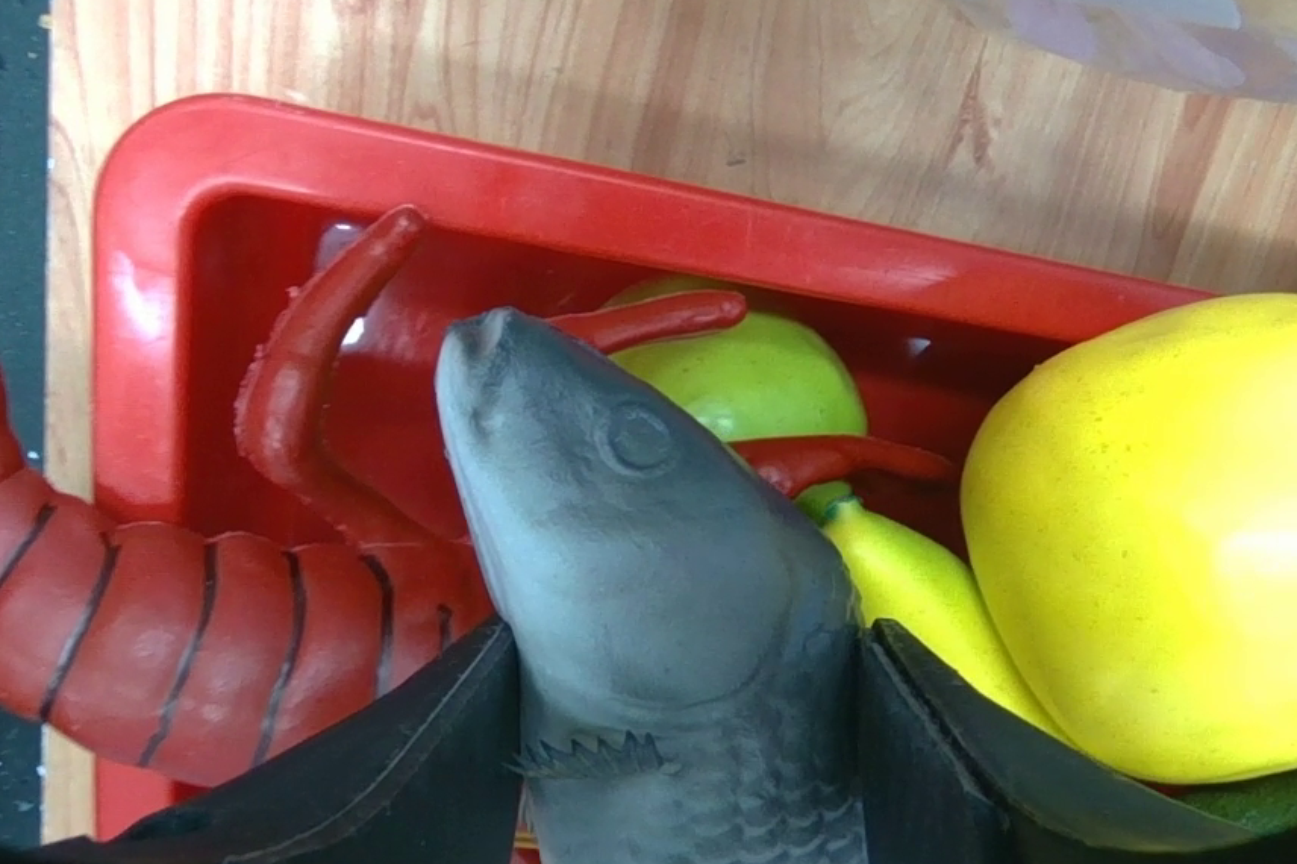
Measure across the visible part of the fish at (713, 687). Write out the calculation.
Actual span ≈ 4.5 cm
Endpoints: (521, 728), (858, 658)
Apparent span = sqrt((858 - 521)^2 + (728 - 658)^2) = 344 px
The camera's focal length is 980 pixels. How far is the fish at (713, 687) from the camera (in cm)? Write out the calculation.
Distance = focal length * actual span / apparent span = 980 * 4.5 / 344 = 12.8 cm
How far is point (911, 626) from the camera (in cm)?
15.0
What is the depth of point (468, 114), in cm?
21.6
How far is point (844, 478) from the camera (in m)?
0.172
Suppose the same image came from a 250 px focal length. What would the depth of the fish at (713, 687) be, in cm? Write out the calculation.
Distance = focal length * actual span / apparent span = 250 * 4.5 / 344 = 3.3 cm
